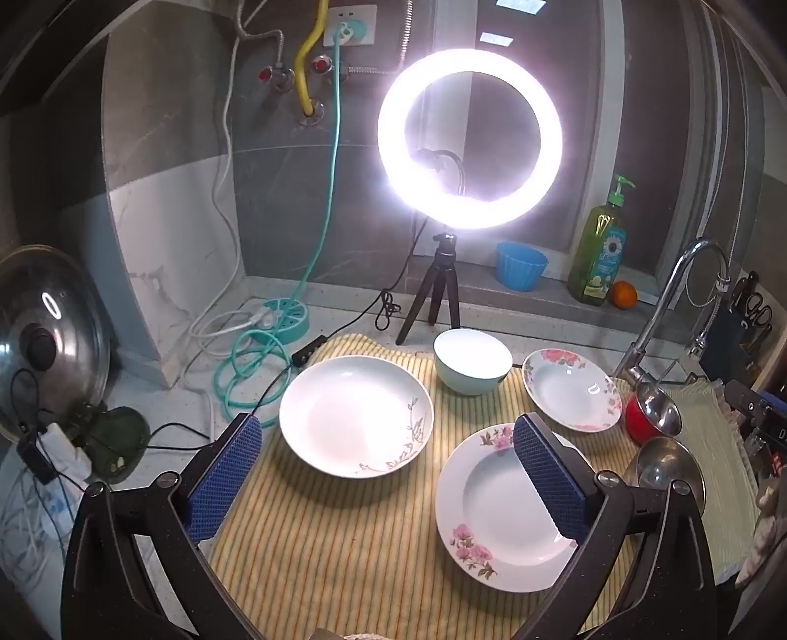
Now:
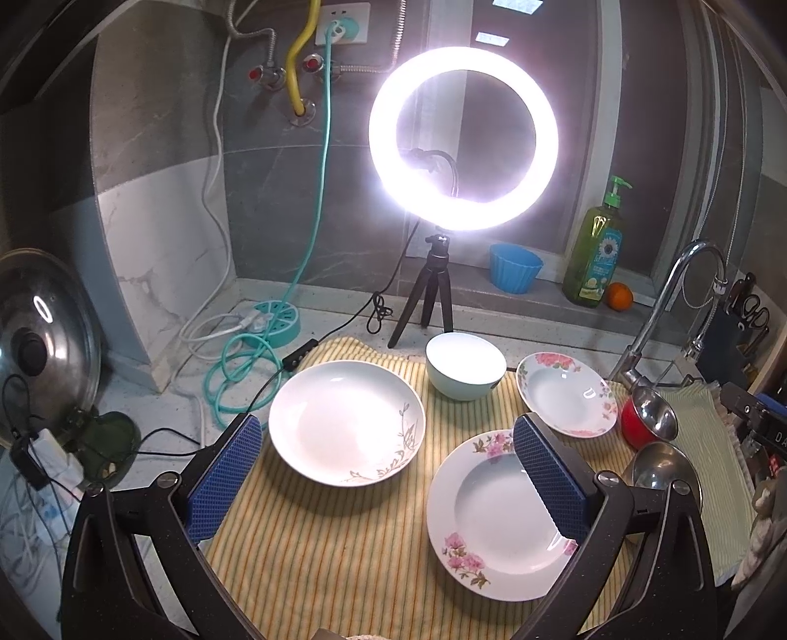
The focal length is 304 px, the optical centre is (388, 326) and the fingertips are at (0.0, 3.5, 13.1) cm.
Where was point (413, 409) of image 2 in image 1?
[422, 403]
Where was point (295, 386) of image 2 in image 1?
[304, 381]
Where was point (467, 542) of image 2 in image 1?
[474, 533]
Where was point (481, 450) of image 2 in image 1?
[488, 443]
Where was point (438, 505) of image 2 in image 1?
[445, 498]
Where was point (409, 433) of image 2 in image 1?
[418, 427]
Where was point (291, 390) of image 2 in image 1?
[301, 385]
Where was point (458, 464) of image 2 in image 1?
[466, 456]
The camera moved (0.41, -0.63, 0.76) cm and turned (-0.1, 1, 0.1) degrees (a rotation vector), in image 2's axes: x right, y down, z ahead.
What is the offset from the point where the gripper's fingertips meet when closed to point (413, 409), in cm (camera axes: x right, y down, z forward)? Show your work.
In image 1: (422, 403)
Lens distortion: small
With the camera's turn undone = (422, 403) rotated by (0.1, -1, -0.1) degrees = (417, 402)
Parallax in y = 402 - 409 = -7 px, too small to triangulate
Estimated depth ~ 34.1 cm
Right of the camera ~ 2.9 cm
Down from the camera ~ 9.7 cm
From the fingertips = (right, down, depth) - fingertips = (2.9, 9.7, 34.1) - (0.0, 3.5, 13.1) = (2.9, 6.2, 21.0) cm
Between the fingers? no
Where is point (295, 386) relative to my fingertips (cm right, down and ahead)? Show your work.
In image 1: (304, 381)
Lens distortion: small
With the camera's turn undone = (304, 381) rotated by (0.1, -1, -0.1) degrees = (298, 381)
Parallax in y = 381 - 386 = -5 px, too small to triangulate
Estimated depth ~ 34.7 cm
Right of the camera ~ -11.2 cm
Down from the camera ~ 7.2 cm
From the fingertips = (right, down, depth) - fingertips = (-11.2, 7.2, 34.7) - (0.0, 3.5, 13.1) = (-11.2, 3.7, 21.6) cm
Between the fingers? no
